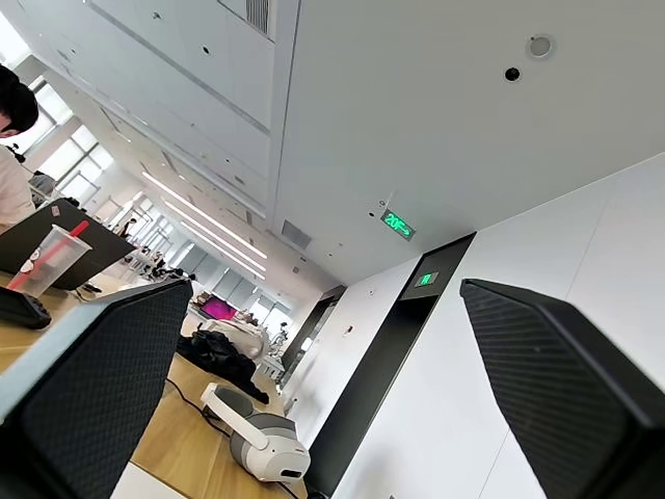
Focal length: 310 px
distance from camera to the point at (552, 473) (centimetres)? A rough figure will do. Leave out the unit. 6
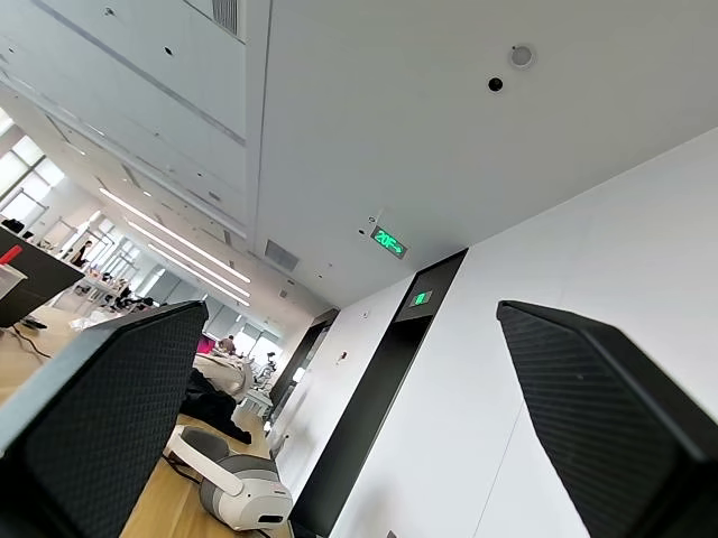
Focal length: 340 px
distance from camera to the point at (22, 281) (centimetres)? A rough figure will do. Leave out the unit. 80
